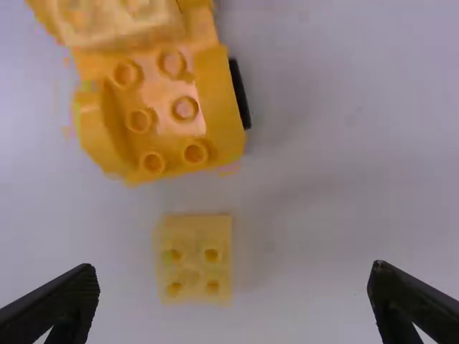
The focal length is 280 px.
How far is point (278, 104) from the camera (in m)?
0.12
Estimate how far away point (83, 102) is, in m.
0.09
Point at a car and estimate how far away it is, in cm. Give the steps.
Position in the image: (161, 122)
Edges: (75, 93), (228, 60)
Size in pixels = sqrt((228 - 75)^2 + (93 - 60)^2) = 157 px
Actual size ≈ 5.3 cm
Depth = focal length * actual size / size in pixels = 280 * 5.3 / 157 = 9.5 cm
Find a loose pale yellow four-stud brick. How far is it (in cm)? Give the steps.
Position in the image: (194, 259)
Edges: (192, 214), (192, 301)
Size in pixels = 301 - 214 = 87 px
Actual size ≈ 3.9 cm
Depth = focal length * actual size / size in pixels = 280 * 3.9 / 87 = 12.6 cm
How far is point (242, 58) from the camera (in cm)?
11.4
